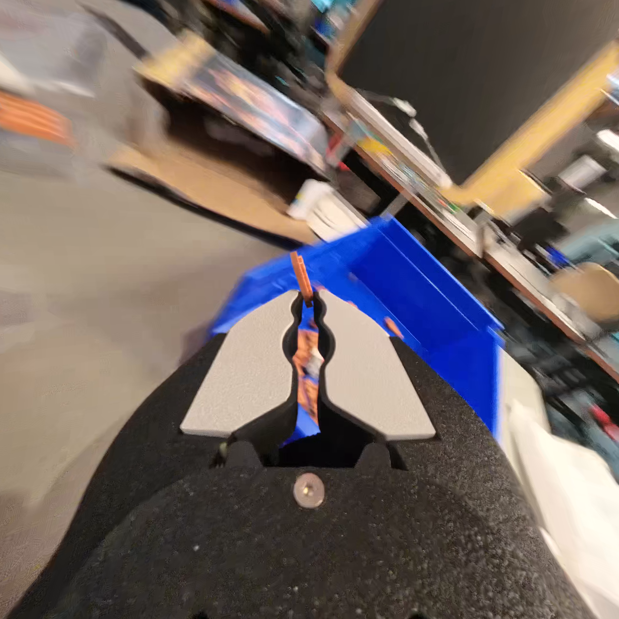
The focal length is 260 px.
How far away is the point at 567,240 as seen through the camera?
3.77m

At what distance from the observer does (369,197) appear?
2.03 m

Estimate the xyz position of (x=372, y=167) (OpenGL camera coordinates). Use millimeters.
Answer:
(357, 802, -1463)

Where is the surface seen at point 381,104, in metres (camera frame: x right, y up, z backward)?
(0.113, 0.323, -0.409)

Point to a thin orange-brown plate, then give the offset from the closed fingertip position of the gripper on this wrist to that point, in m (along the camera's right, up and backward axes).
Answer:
(300, 278), offset (-0.004, 0.007, 0.015)

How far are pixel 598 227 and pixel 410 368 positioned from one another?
17.840 ft

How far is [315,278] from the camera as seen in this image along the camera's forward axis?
29.6 cm

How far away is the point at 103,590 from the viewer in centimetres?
3.8

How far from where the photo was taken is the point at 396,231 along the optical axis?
0.37 metres

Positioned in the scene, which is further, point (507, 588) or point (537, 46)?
point (537, 46)

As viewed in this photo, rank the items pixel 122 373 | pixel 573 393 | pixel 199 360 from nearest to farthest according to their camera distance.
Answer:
1. pixel 199 360
2. pixel 122 373
3. pixel 573 393

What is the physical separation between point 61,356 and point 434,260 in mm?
398

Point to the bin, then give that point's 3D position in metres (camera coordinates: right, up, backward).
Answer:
[418, 301], at (0.162, 0.012, -0.384)

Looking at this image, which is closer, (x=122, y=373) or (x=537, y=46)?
(x=122, y=373)

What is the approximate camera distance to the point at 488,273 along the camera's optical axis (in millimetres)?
1555

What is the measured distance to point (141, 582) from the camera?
3.9cm

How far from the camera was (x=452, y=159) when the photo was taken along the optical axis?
401 mm

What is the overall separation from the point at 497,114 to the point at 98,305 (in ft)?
1.76

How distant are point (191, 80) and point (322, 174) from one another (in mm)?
201
